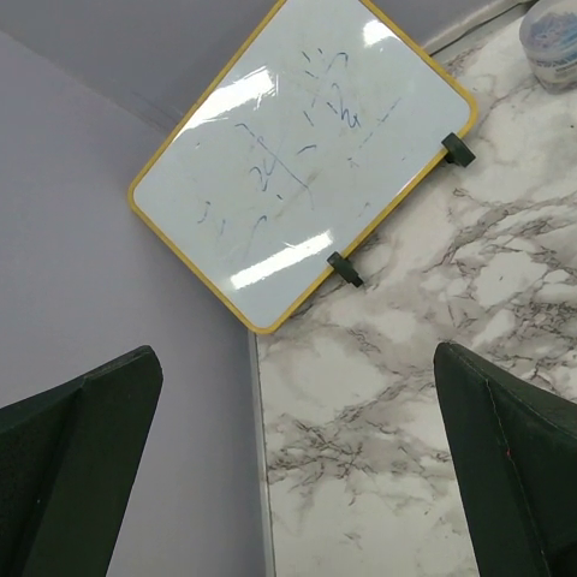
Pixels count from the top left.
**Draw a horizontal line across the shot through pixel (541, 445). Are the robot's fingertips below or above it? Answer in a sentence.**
In the shot, the robot's fingertips are above pixel (541, 445).

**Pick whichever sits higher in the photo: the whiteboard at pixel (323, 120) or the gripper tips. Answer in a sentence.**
In the photo, the whiteboard at pixel (323, 120) appears higher than the gripper tips.

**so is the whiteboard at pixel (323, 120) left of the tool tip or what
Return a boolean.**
false

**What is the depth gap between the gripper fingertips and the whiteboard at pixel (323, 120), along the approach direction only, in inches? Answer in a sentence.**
Depth-wise, along the approach, the whiteboard at pixel (323, 120) lies in front of the fingers by 12.8 in.

